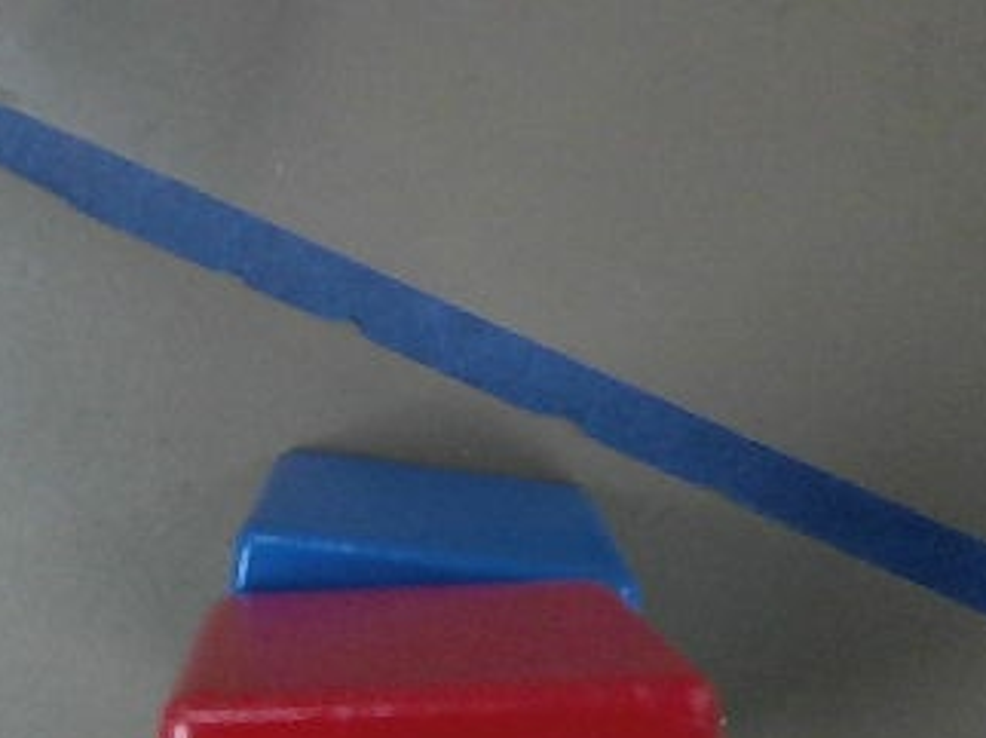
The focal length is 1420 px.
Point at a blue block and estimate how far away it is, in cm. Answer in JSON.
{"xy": [338, 519], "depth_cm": 18.2}
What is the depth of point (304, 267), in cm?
21.1
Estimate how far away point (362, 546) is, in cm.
17.3
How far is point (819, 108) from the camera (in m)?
0.201
